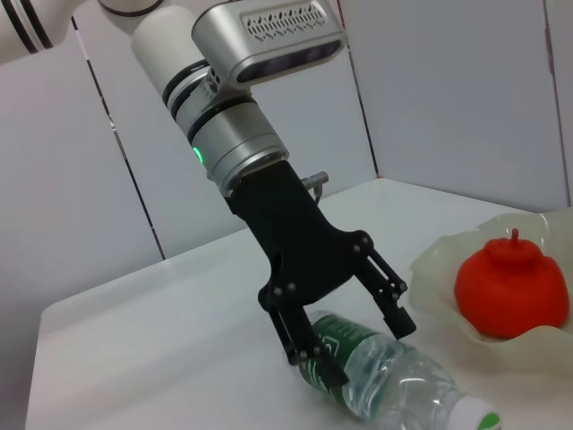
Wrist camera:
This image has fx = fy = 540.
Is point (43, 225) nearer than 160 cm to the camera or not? yes
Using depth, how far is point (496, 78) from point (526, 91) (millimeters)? 46 mm
